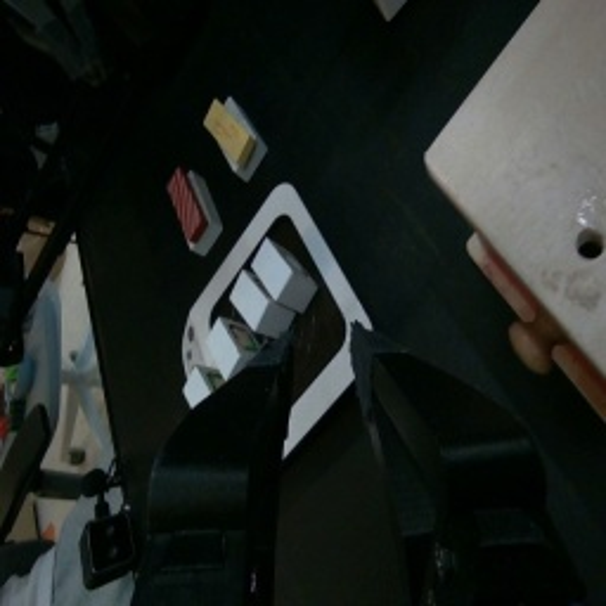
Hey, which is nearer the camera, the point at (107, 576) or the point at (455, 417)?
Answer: point at (455, 417)
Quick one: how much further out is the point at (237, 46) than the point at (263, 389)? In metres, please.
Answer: 0.386
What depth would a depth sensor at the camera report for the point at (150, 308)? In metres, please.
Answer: 0.481
